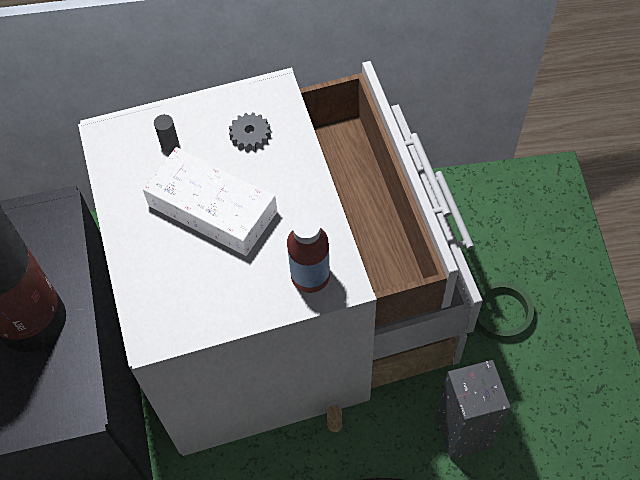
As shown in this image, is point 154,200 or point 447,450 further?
point 447,450

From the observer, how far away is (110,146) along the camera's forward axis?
3.939 feet

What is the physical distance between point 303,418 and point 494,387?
12.60 inches

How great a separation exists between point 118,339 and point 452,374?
477mm

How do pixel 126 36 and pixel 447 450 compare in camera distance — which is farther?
pixel 126 36

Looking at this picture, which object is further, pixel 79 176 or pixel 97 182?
pixel 79 176

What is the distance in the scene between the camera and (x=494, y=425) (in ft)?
4.098

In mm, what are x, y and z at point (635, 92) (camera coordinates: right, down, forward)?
(947, -443, 2737)

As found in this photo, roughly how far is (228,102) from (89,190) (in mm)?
834

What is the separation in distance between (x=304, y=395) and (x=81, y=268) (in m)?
0.359

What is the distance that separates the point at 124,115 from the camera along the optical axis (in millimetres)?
1225

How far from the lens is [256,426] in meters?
1.350

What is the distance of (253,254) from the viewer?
1.117 meters

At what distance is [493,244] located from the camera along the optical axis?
1.526 meters

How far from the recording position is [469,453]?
4.430 ft

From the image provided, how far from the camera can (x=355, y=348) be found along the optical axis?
1.199 metres

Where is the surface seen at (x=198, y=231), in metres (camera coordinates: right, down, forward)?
(-0.151, -0.011, 1.133)

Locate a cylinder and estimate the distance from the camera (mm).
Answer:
(334, 418), 1329 mm
